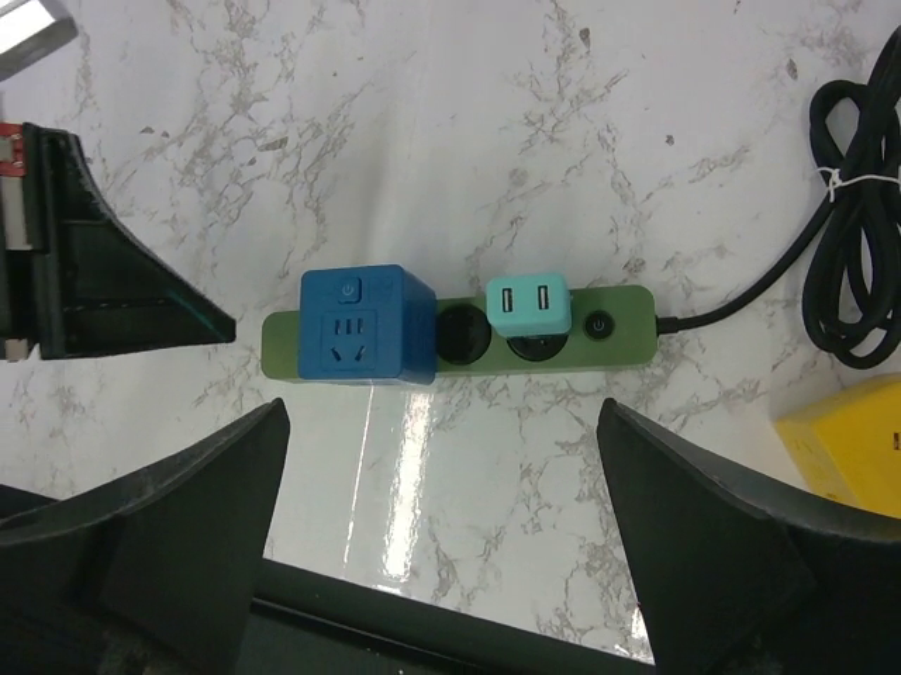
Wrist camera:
> Camera-frame coordinates of the bright-blue plastic cube plug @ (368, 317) (x right, y up, z backward), in centimetres?
(-4.1, 1.1, -28.2)
